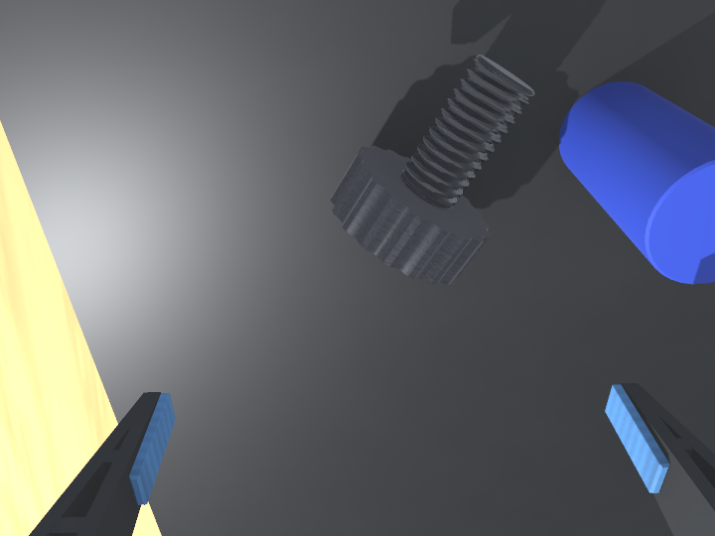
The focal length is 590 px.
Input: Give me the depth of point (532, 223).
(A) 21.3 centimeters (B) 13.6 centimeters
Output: (A) 21.3 centimeters
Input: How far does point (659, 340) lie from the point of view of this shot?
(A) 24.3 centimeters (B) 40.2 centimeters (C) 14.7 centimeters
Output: (A) 24.3 centimeters
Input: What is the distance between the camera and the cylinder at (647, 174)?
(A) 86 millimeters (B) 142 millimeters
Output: (B) 142 millimeters
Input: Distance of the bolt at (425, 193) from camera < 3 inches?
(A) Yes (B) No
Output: (B) No
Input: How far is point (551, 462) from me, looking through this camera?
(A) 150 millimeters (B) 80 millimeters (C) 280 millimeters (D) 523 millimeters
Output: (C) 280 millimeters
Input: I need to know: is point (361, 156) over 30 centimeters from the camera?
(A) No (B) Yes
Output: (A) No
